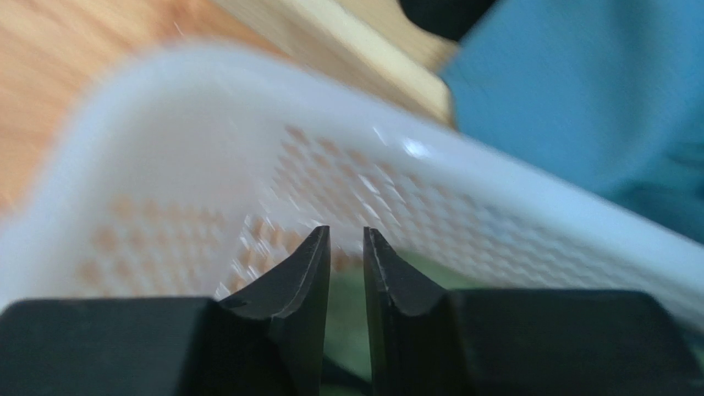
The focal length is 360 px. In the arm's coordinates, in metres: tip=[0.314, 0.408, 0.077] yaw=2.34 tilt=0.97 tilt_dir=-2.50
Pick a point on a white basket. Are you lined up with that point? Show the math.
White basket: at (226, 152)
Spot straight below the gripper: (333, 235)
Error right in the picture ≈ -0.046 m
Error up in the picture ≈ 0.031 m
Picture right, in the arm's axes = (cos(yaw), sin(yaw)) = (cos(2.34), sin(2.34)) = (-0.696, 0.718)
Picture up, in the arm's axes = (-sin(yaw), cos(yaw)) = (-0.718, -0.696)
Move = error right × picture right + error up × picture up = -0.046 × (-0.696, 0.718) + 0.031 × (-0.718, -0.696) = (0.010, -0.055) m
Goal = tip + move = (0.314, 0.408) + (0.010, -0.055) = (0.324, 0.353) m
Length of the move = √(0.010² + (-0.055)²) = 0.056 m
Lined up (within 0.02 m)? 0.056 ≥ 0.02, so no
